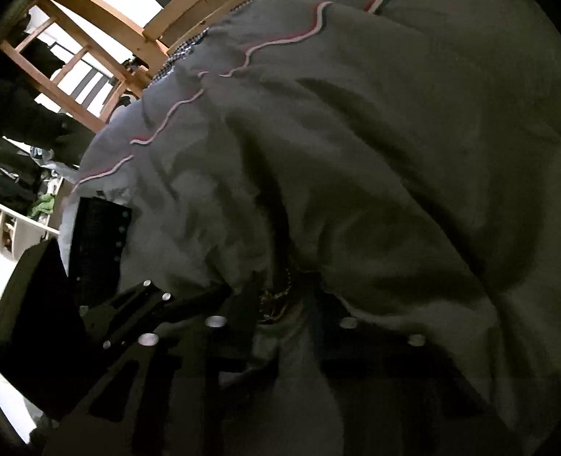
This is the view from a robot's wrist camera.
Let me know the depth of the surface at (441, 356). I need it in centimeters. I'd estimate 5.2 centimeters.
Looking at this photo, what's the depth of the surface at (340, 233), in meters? About 0.089 meters from the camera.
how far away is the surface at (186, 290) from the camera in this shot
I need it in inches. 6.5 inches, roughly.
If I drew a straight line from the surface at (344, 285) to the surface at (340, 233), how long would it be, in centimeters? Looks like 2.1 centimeters.
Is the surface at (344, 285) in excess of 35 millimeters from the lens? yes
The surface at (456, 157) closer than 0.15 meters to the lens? yes
